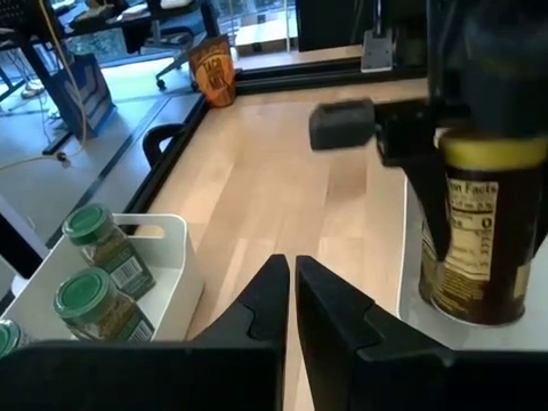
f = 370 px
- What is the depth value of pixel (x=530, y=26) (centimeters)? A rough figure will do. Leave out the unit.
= 13
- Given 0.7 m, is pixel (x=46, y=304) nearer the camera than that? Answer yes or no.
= Yes
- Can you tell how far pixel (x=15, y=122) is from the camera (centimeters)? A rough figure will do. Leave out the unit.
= 317
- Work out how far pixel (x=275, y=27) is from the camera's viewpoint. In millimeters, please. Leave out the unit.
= 3235
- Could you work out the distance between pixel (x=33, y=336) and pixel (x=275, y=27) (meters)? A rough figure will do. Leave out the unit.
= 3.36
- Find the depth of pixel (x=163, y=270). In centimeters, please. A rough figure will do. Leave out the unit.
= 41
